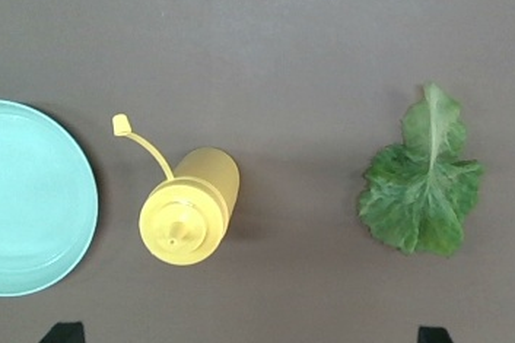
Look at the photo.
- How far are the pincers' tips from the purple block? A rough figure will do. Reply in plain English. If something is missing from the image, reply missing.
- missing
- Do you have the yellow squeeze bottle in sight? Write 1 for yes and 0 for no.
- 1
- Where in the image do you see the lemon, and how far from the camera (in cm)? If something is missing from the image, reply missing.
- missing
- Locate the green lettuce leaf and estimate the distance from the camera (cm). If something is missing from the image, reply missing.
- <422, 199>, 56 centimetres
